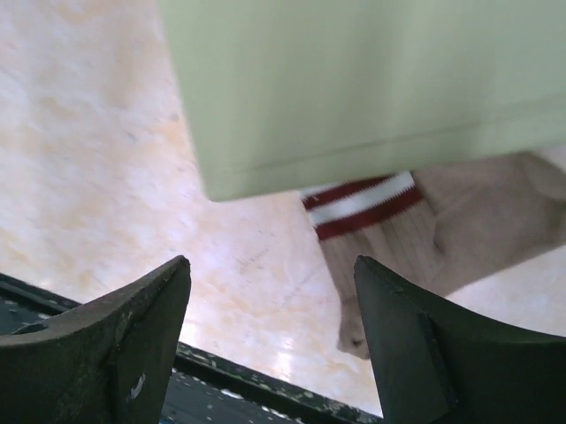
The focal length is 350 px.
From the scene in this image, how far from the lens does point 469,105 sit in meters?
0.118

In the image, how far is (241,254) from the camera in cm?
25.8

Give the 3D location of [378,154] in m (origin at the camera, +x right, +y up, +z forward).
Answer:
(0.036, 0.023, 0.131)

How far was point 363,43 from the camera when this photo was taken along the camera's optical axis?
12.3cm

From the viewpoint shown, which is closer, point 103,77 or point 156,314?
point 156,314

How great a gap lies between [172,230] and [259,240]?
72 millimetres

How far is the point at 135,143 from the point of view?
26.0cm

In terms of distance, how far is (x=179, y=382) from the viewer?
30.9cm

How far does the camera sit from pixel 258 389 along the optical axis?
0.953 feet

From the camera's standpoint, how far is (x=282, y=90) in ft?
0.445

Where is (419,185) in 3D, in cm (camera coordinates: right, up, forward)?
(8.1, 1.8, 20.6)

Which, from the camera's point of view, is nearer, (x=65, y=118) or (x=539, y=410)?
(x=539, y=410)

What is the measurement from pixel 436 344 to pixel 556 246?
0.522ft

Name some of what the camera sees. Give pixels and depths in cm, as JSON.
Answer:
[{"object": "sock", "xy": [398, 239], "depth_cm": 22.0}]

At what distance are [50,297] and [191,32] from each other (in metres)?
0.311

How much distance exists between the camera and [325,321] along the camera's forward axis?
25.2cm

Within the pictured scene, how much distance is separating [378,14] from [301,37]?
0.093 feet

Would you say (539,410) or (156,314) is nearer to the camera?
(539,410)
